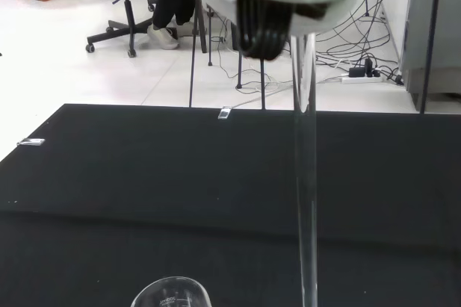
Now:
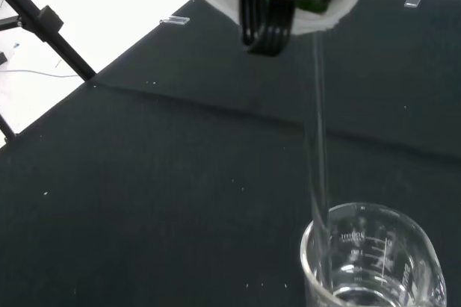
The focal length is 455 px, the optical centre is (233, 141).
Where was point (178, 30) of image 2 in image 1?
[35, 151]
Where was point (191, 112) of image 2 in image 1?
[51, 223]
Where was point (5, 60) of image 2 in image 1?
out of view
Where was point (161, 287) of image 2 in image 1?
out of view
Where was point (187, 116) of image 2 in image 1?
[48, 228]
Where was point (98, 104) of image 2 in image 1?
out of view
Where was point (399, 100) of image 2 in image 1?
[214, 193]
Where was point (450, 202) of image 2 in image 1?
[246, 265]
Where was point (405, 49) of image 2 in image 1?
[218, 153]
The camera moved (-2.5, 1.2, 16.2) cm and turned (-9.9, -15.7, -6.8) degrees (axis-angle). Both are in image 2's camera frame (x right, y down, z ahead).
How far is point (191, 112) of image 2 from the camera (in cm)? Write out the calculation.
Match in image 1: (51, 223)
Lens distortion: small
Corrected for the turn = (51, 223) rotated by (9.9, 15.7, 6.8) degrees = (183, 127)
Parallax in y = 127 - 112 = 15 px
Pixels from centre = 127 - 141 = -14 px
Depth = (focal length · move down - pixels from centre · move ahead) / parallax = (455 · 1.2 - (-14) · 16.2) / 15 = (546 - (-226.8)) / 15 = 772.8 / 15 = 51.5 cm
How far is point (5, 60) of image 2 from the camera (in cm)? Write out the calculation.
Match in image 1: out of view, so can't triangulate
Depth ≈ 226.4 cm
